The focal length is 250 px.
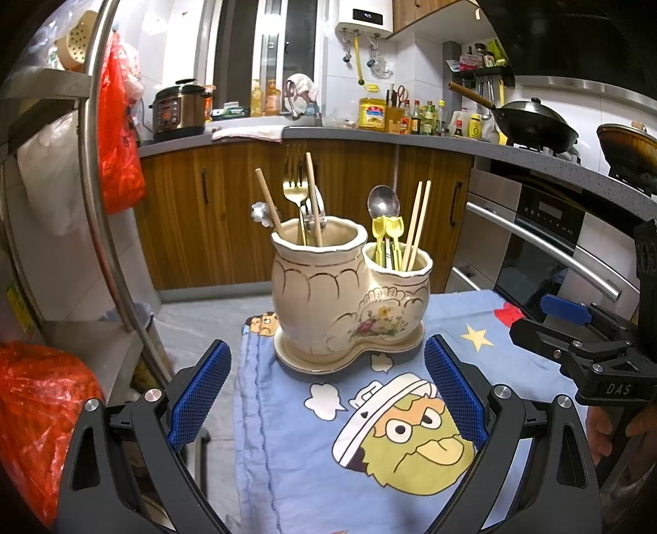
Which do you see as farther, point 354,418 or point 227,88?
point 227,88

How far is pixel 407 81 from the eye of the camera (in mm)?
1166

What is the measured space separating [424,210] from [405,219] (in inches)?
32.18

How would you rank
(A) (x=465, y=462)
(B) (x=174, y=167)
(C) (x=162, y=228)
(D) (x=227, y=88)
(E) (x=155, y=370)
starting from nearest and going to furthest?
(A) (x=465, y=462)
(E) (x=155, y=370)
(B) (x=174, y=167)
(C) (x=162, y=228)
(D) (x=227, y=88)

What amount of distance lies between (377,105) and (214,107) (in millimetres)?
1013

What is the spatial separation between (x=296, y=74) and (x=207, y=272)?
1.11 m

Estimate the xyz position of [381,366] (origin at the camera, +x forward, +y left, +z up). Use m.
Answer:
(0.279, -0.062, -0.111)

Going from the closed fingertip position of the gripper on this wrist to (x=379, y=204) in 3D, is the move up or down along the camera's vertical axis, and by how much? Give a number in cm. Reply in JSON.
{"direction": "up", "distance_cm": 11.4}

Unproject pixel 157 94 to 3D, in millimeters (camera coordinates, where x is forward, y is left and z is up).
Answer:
(720, 771, 794)

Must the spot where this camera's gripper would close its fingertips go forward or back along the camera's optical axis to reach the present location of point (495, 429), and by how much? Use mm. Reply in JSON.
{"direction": "back", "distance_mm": 79}

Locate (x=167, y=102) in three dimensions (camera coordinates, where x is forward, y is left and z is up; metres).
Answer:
(0.735, 0.695, 0.725)

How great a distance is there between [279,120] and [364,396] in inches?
60.40

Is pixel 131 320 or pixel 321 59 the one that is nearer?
pixel 131 320

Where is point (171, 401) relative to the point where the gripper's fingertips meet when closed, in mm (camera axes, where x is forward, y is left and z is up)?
(-65, 53, -9)

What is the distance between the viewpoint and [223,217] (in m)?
0.99

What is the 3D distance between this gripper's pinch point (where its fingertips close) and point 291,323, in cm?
10.0

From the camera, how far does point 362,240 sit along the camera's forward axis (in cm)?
20.6

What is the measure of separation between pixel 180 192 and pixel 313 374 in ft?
3.21

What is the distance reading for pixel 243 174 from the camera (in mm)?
927

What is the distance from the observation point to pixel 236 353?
91.2 cm

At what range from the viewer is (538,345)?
11.0 centimetres

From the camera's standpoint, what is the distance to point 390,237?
0.29m

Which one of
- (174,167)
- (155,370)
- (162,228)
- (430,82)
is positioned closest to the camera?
(155,370)

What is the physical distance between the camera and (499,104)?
84.6cm

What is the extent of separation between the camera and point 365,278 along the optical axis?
0.23 m

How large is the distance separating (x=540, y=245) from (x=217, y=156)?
42.59 inches

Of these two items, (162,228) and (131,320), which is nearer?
(131,320)
